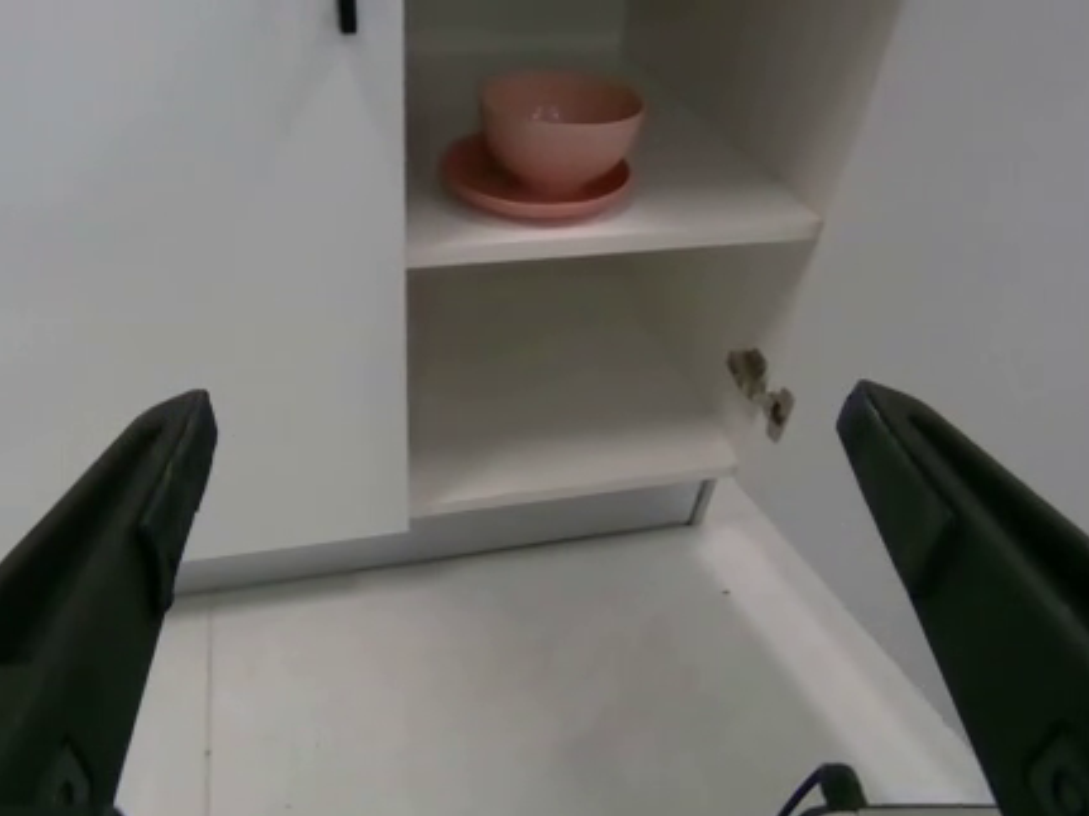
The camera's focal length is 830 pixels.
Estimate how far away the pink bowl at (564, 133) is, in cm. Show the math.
True span ≈ 12.5 cm
Endpoints: (486, 133), (637, 133)
Apparent span = 637 - 486 = 151 px
Distance from the camera = focal length · true span / apparent span = 830 · 12.5 / 151 = 68.7 cm
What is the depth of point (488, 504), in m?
0.846
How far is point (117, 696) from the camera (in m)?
0.094
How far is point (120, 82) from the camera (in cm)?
50.0
